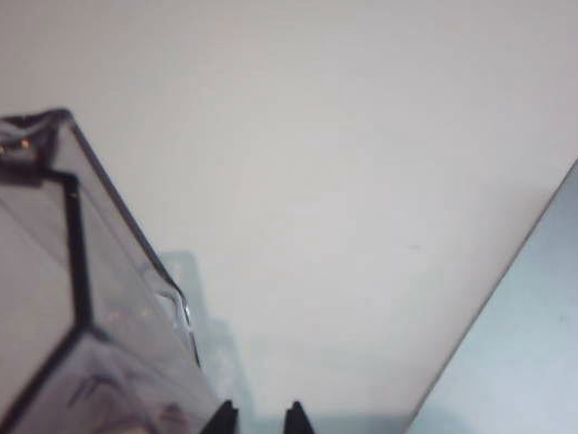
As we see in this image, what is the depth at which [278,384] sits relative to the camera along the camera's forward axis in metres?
0.163

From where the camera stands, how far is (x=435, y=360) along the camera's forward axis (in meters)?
0.156

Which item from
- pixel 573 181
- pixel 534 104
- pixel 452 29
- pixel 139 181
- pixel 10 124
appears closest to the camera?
pixel 573 181

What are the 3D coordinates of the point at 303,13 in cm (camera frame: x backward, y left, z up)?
(-32.9, -1.0, 13.3)

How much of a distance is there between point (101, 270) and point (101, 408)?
62mm

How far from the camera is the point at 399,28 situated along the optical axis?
292mm

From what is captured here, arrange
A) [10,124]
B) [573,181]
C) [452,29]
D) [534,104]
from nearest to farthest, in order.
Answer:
[573,181] < [534,104] < [452,29] < [10,124]

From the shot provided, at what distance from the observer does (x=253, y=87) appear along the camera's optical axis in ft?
0.932

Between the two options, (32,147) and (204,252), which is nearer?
(204,252)

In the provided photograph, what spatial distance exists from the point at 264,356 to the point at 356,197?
7.8 cm

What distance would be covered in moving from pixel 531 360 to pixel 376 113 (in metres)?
0.148

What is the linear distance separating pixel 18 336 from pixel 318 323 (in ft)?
0.395

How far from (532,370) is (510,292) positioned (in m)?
0.024

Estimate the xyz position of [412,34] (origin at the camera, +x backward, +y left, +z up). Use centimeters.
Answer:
(-28.4, -7.0, 10.4)

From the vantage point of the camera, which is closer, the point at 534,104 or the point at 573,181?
the point at 573,181

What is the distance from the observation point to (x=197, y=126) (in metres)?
0.270

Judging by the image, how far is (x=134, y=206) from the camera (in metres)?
0.238

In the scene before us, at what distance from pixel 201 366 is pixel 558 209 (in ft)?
0.424

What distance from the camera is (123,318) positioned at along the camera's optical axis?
7.69 inches

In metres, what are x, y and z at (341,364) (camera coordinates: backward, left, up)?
(-0.162, -0.017, -0.048)

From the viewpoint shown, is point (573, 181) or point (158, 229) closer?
point (573, 181)

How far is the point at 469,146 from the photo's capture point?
216mm

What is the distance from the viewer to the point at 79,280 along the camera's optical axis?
8.45 inches
